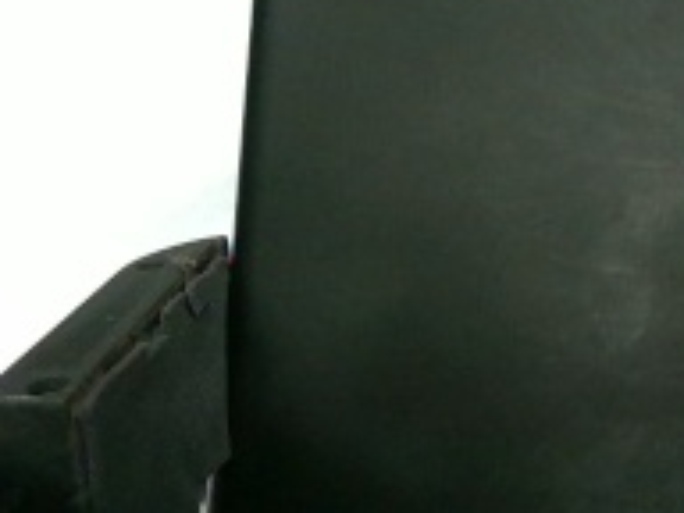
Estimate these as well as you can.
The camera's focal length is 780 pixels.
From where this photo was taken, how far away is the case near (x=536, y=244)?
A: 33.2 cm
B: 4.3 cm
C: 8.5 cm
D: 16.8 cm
C: 8.5 cm
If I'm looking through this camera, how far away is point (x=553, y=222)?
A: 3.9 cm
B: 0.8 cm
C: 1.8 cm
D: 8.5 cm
D: 8.5 cm
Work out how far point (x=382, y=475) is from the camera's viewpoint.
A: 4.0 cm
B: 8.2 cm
B: 8.2 cm
